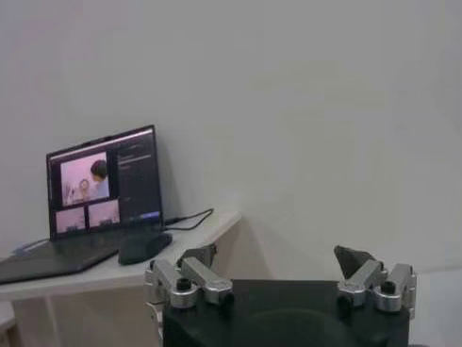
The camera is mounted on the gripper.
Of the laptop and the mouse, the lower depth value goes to the mouse.
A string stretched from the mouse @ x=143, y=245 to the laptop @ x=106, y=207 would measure 34.7 centimetres.
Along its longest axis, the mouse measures 8.0 centimetres.
